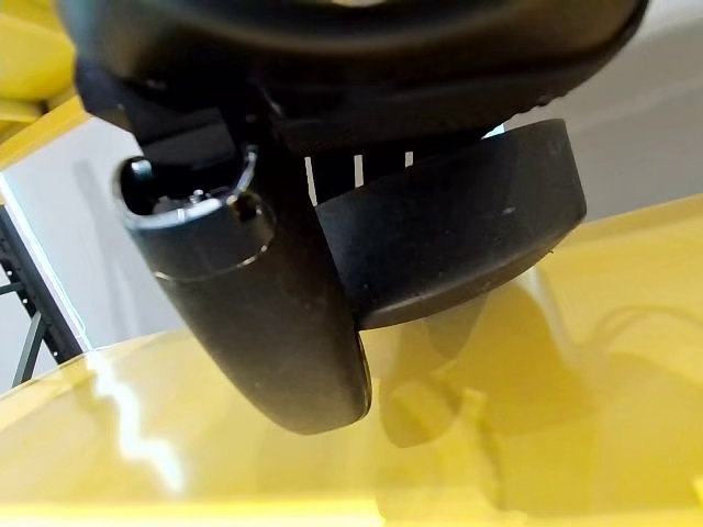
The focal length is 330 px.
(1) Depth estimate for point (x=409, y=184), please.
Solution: ~78 mm
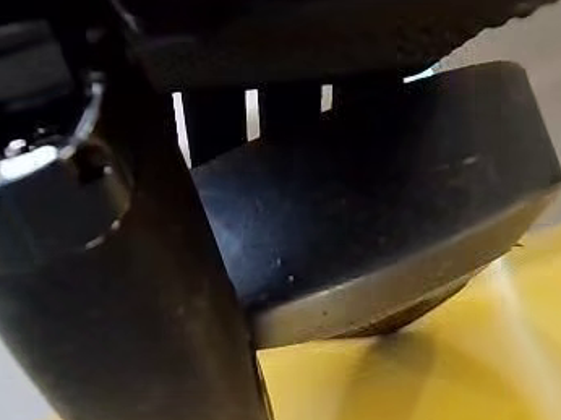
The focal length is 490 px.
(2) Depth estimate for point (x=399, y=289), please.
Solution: ~81 mm
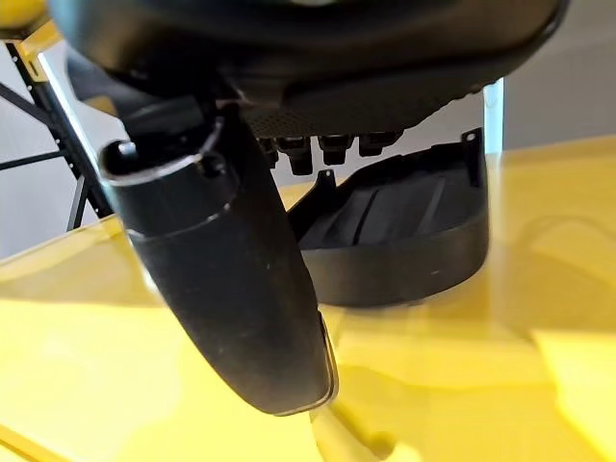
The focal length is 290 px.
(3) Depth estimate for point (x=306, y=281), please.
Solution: ~79 mm
